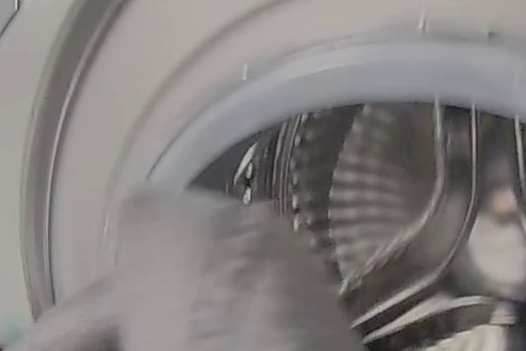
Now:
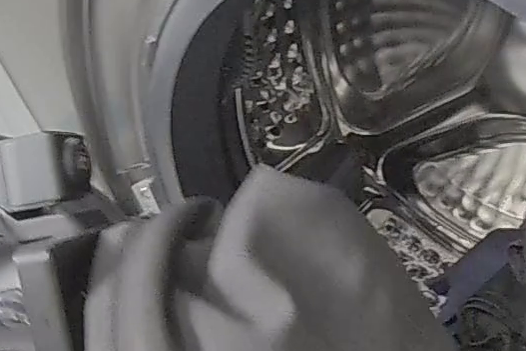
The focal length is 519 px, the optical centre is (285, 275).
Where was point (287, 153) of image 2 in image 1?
out of view
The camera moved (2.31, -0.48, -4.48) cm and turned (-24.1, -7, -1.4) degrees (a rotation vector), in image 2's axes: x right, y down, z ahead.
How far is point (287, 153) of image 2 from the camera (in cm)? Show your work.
Same point in image 1: out of view, so can't triangulate
Depth by eye ≈ 58.8 cm
